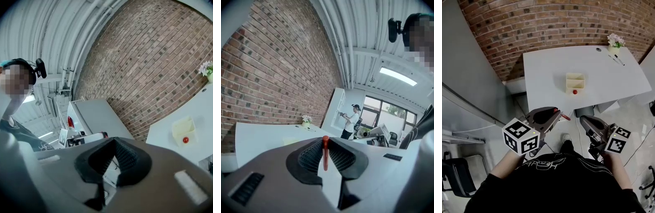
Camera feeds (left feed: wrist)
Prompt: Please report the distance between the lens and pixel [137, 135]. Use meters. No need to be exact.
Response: Its depth is about 0.85 meters.

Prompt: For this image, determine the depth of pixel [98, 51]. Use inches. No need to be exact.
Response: About 38 inches.

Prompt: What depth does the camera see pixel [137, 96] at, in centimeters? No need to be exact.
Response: Estimated at 72 centimeters.

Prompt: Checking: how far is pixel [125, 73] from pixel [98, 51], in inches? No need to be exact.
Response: It's about 30 inches.

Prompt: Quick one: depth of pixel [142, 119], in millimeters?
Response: Estimated at 746 millimeters.

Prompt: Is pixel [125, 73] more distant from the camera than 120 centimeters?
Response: no

